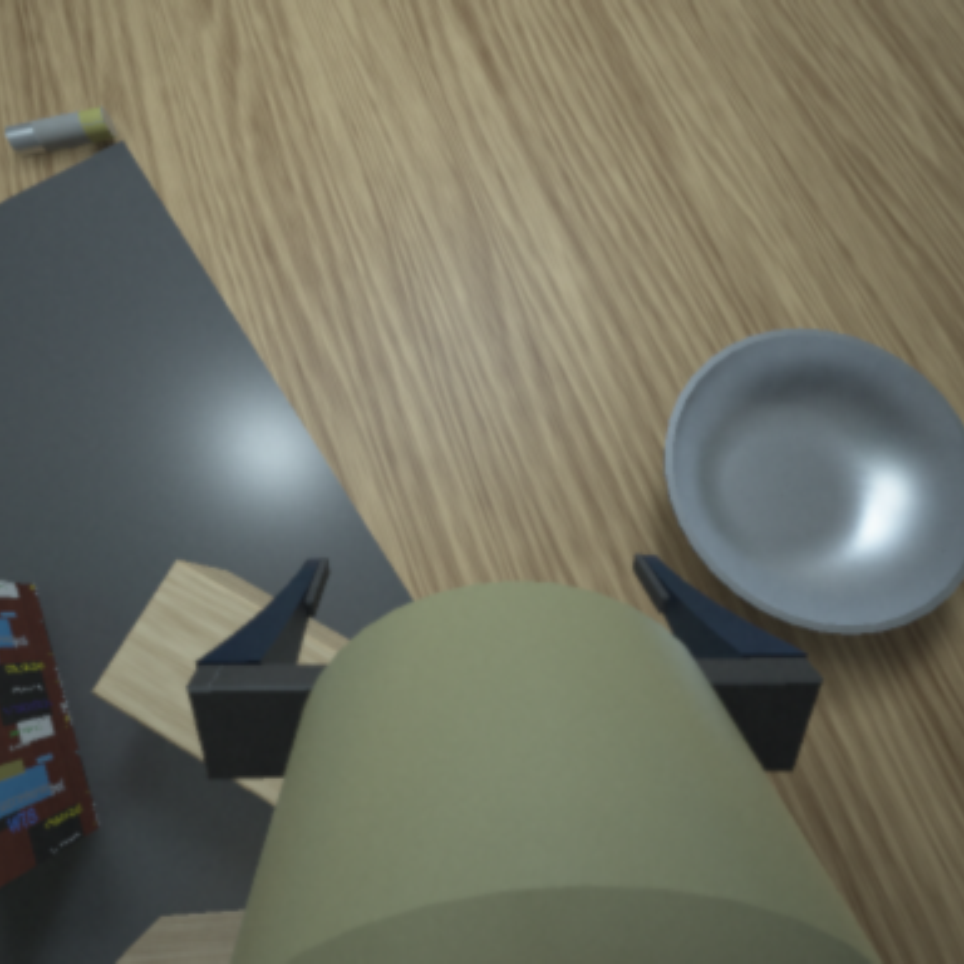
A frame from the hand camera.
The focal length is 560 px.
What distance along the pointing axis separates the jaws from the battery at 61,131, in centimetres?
21.2
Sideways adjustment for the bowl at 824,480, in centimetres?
right: 16.1
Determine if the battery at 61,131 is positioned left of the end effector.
Yes
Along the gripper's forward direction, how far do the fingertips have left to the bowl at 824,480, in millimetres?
102
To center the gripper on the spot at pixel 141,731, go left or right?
left
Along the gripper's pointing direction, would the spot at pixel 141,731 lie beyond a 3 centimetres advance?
Yes
